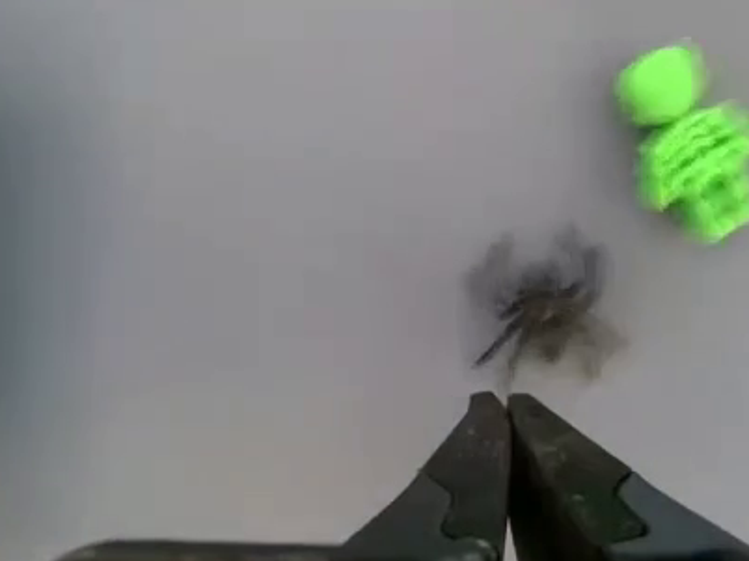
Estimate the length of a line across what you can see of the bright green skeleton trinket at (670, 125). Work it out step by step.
True span ≈ 3.4 cm
Endpoints: (625, 70), (747, 220)
Span in pixels = √((747 - 625)² + (220 - 70)²) = 193 px
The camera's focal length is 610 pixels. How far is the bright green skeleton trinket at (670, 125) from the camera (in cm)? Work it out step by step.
Depth = focal length · true span / span in pixels = 610 · 3.4 / 193 = 10.7 cm
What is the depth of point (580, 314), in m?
0.122
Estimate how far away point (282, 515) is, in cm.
13.8
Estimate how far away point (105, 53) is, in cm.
11.3
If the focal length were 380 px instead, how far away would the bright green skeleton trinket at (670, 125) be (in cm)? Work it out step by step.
Depth = focal length · true span / span in pixels = 380 · 3.4 / 193 = 6.7 cm
